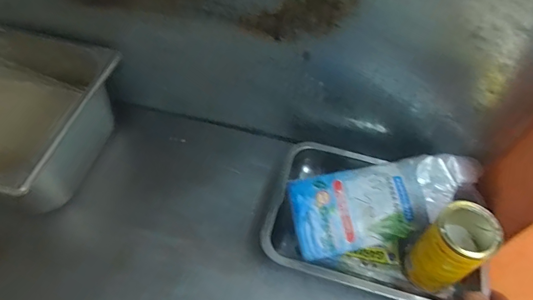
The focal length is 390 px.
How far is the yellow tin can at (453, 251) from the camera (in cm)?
51.0
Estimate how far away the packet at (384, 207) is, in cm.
55.9
